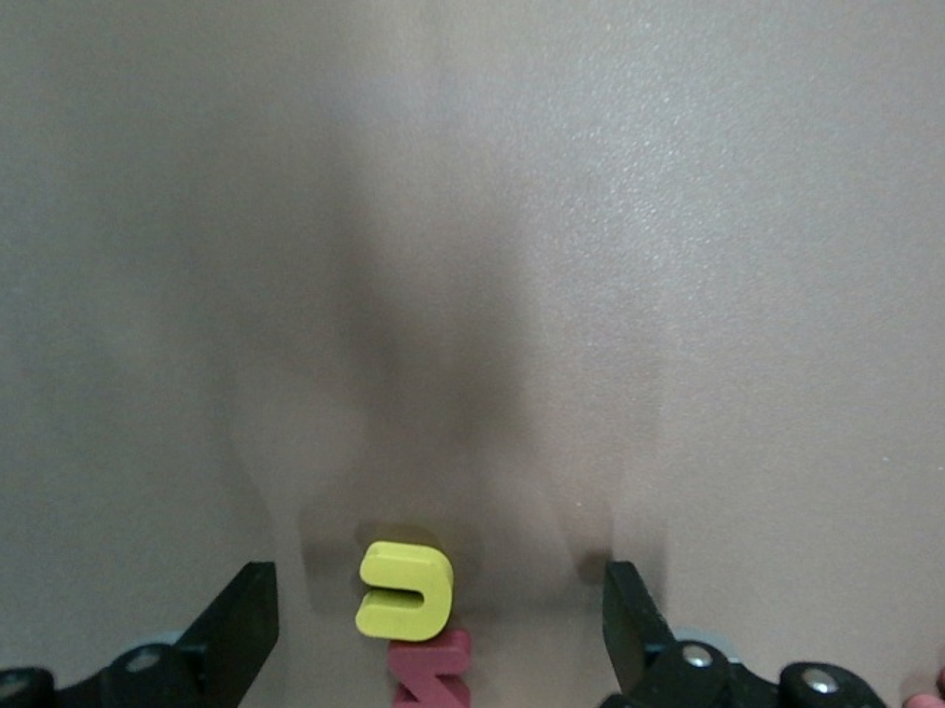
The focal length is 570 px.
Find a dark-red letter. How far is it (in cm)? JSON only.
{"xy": [431, 671], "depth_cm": 15.2}
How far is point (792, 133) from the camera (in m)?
0.131
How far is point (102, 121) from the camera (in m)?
0.134
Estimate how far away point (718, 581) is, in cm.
15.3
